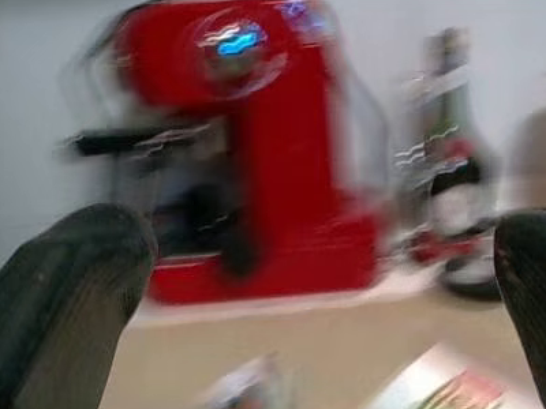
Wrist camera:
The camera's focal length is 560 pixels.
Of the dark bottle at x=449, y=180 and pixel x=30, y=273, the more distant from the viewpoint is the dark bottle at x=449, y=180.
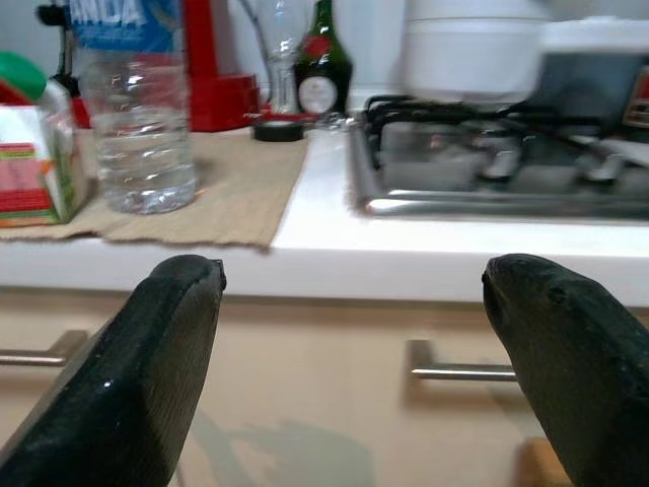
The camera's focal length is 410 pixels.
Of the bottle at x=137, y=121 and the hob at x=486, y=168, the more distant from the viewpoint is the hob.
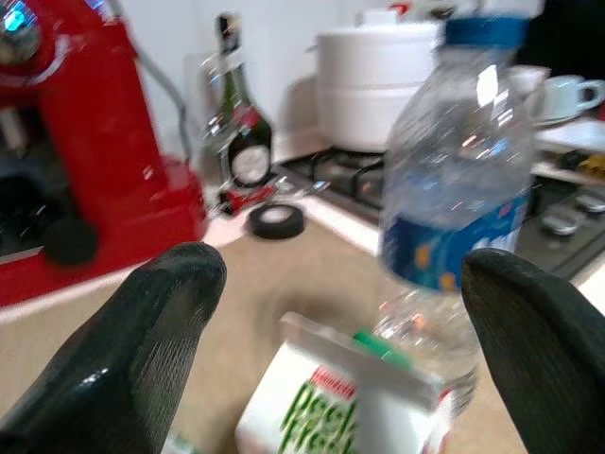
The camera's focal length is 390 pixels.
Of pixel x=287, y=269 and pixel x=576, y=165, the more distant from the viewpoint is pixel x=576, y=165.
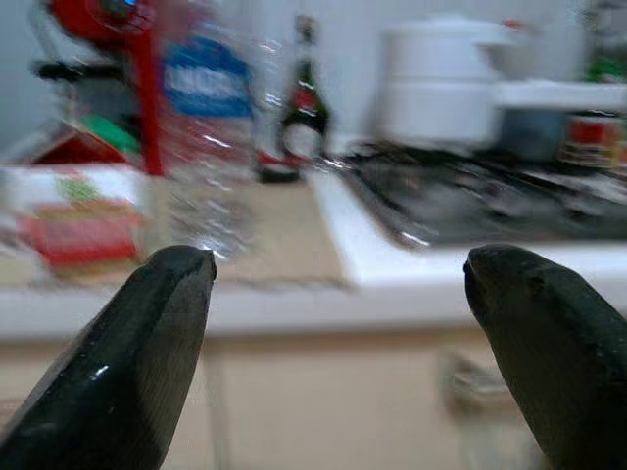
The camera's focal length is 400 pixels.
Of pixel x=291, y=248 and pixel x=288, y=117, the more distant from the viewpoint is pixel x=288, y=117.
